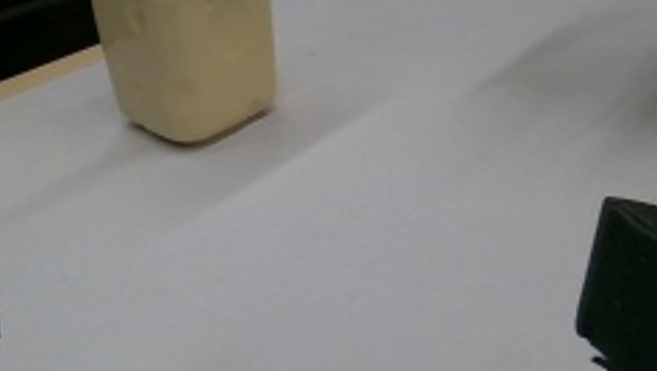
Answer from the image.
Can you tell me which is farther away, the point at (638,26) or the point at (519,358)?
The point at (638,26) is more distant.
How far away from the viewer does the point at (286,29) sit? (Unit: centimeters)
Maybe 51.8 centimetres.
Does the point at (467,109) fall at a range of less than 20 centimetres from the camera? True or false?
False
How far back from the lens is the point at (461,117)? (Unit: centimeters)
The point at (461,117) sits about 36.7 centimetres away.
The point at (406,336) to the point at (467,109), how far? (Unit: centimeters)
I get 19.1 centimetres.
